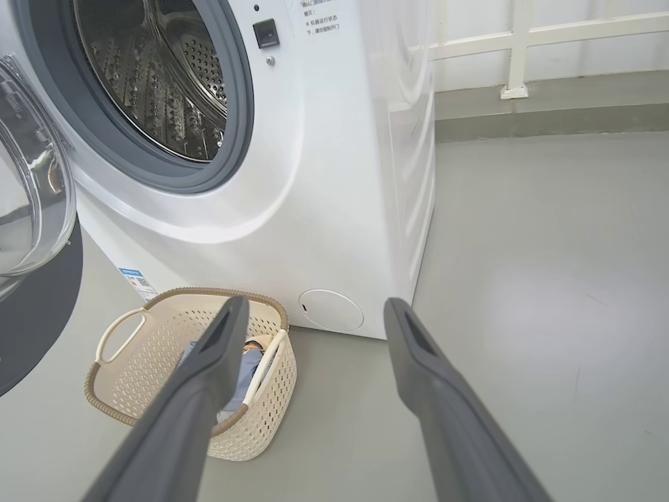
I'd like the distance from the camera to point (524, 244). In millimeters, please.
Around 686 millimeters.
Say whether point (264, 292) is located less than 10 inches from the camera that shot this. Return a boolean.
False
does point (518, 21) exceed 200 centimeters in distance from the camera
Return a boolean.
False
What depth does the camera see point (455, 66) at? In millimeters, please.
Around 1090 millimeters.
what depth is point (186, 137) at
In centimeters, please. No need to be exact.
Around 56 centimeters.
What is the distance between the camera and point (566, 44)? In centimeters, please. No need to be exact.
Maybe 105 centimeters.
